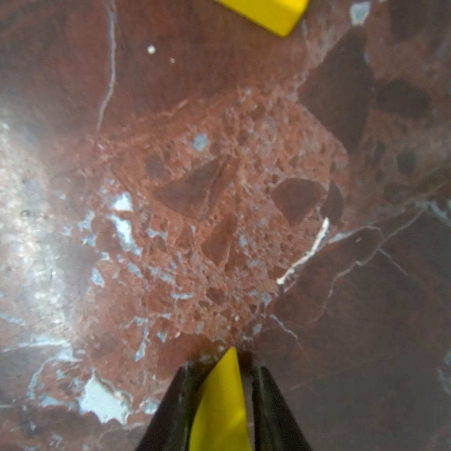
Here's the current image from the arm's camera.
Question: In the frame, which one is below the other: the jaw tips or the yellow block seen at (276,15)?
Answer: the jaw tips

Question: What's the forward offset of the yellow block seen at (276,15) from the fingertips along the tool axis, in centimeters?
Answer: 2.1

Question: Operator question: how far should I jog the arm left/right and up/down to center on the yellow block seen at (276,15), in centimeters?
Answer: right by 1.3, then up by 10.4

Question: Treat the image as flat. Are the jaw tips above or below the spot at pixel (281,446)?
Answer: above

